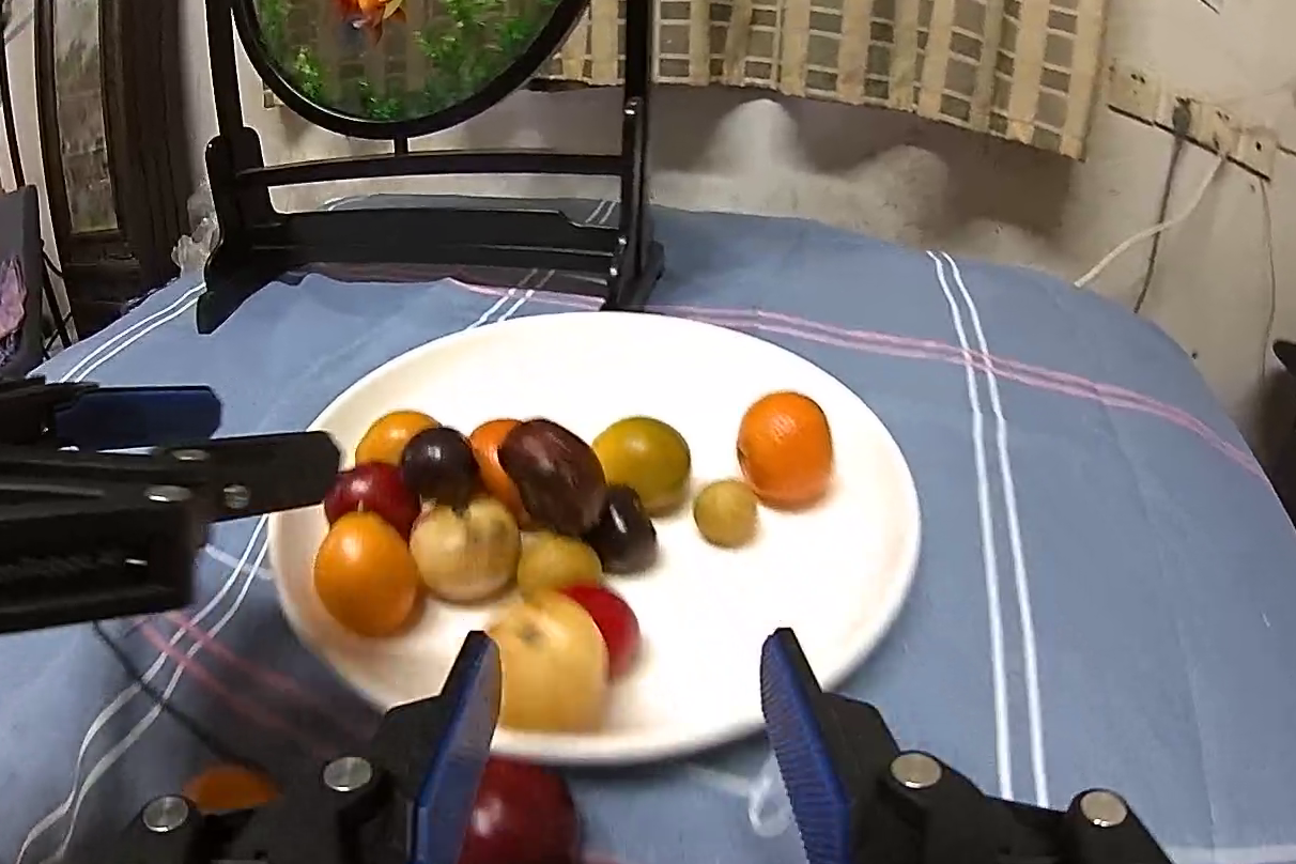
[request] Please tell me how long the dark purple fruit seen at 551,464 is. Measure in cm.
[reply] That's around 4.1 cm.
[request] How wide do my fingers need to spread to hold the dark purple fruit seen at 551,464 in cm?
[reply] About 2.8 cm, judging by the image.
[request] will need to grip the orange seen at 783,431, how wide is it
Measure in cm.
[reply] It's about 3.9 cm across.
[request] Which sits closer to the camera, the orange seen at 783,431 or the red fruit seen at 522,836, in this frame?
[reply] I'd say the red fruit.
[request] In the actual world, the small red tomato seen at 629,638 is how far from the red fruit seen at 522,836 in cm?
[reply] Around 7.2 cm.
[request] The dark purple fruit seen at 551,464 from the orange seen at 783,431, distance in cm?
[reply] It's about 9.8 cm.
